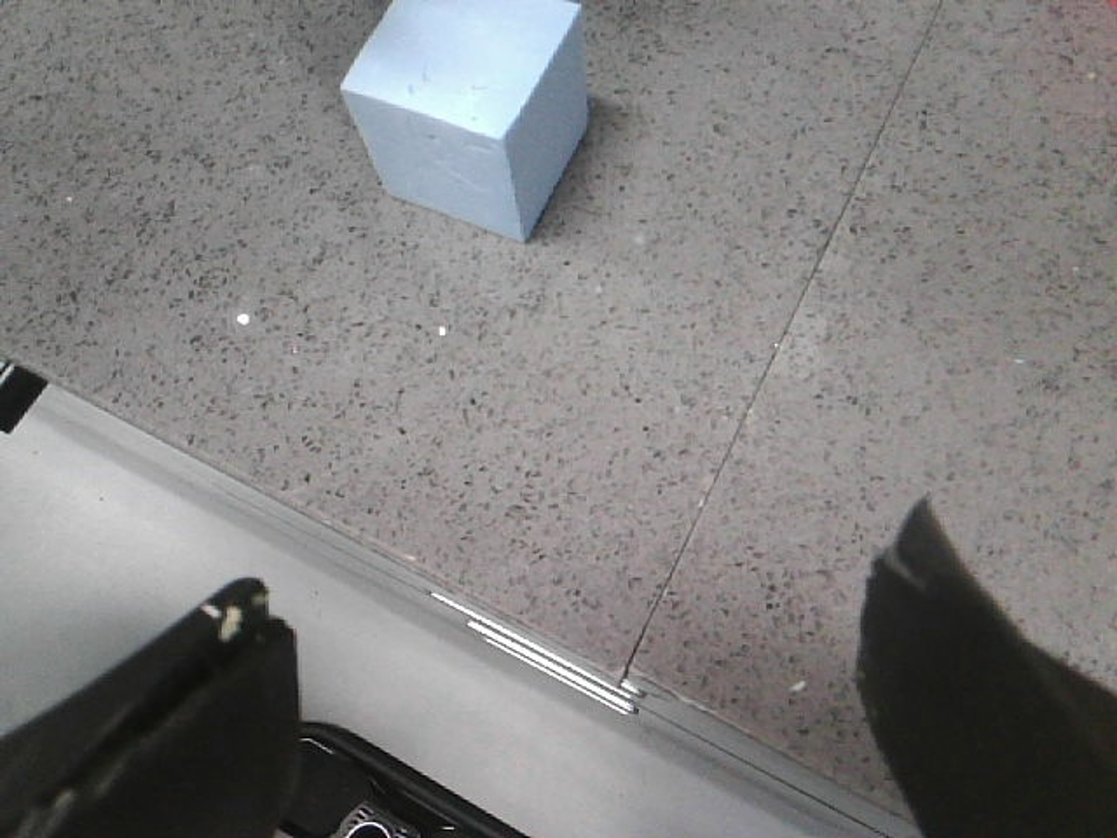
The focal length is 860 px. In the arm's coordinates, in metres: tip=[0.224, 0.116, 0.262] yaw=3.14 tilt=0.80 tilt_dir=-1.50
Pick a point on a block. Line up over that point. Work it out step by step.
Block: pixel (463, 91)
Going straight down, the gripper lands at: (642, 787)
Offset right in the image ~ -0.036 m
Offset up in the image ~ 0.183 m
Image right, in the arm's axes = (cos(yaw), sin(yaw)) = (cos(3.14), sin(3.14)) = (-1.000, 0.002)
Image up, in the arm's axes = (-sin(yaw), cos(yaw)) = (-0.002, -1.000)
Move = offset right * image right + offset up * image up = -0.036 * (-1.000, 0.002) + 0.183 * (-0.002, -1.000) = (0.036, -0.183) m
Target = tip + move = (0.224, 0.116) + (0.036, -0.183) = (0.260, -0.067) m
Distance to move = sqrt(0.036**2 + (-0.183)**2) = 0.187 m
Lined up before the move (within 0.02 m)? 0.187 >= 0.02, so no
